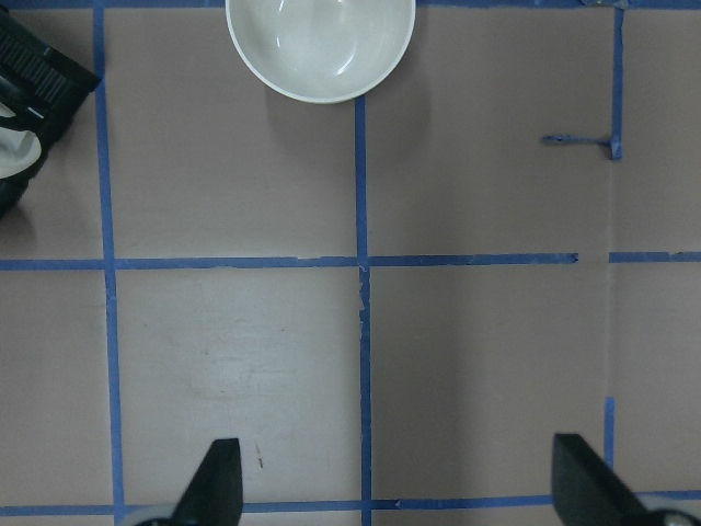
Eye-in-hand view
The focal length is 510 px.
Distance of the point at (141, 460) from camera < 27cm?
No.
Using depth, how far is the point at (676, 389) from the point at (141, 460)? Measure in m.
0.530m.
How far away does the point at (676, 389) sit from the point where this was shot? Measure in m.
0.502m.
